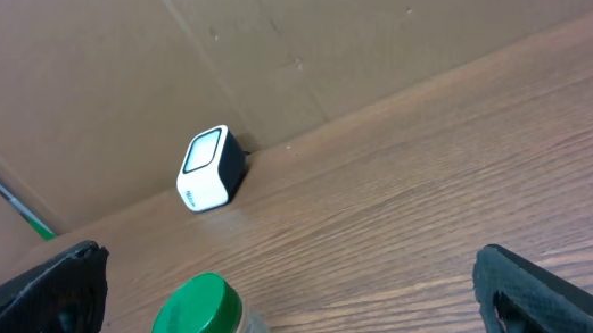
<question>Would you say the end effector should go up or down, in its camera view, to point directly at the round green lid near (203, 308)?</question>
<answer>Down.</answer>
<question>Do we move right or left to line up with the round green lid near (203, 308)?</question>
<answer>Left.</answer>
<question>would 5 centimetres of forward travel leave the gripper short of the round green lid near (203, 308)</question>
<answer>Yep.</answer>
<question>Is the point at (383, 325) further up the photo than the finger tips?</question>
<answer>Nope.</answer>
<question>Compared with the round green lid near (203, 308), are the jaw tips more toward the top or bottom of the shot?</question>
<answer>Top.</answer>
